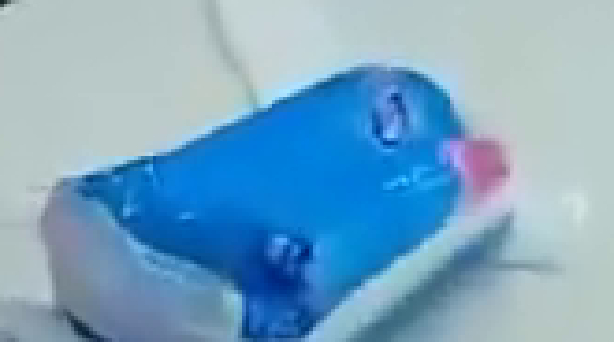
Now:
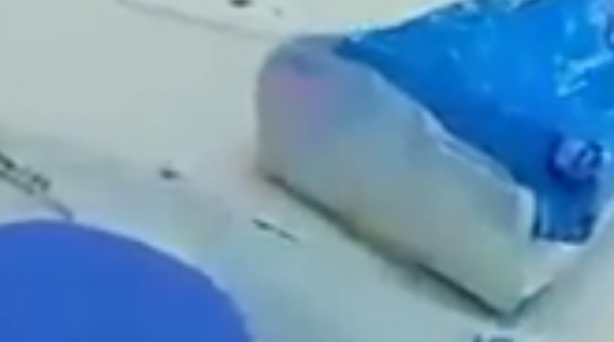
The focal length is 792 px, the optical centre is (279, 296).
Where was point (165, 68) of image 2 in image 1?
out of view
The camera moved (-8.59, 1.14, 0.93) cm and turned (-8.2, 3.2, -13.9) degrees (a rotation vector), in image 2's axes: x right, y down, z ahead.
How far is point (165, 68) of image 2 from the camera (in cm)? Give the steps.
In image 1: out of view, so can't triangulate
Estimated depth ≈ 31.0 cm
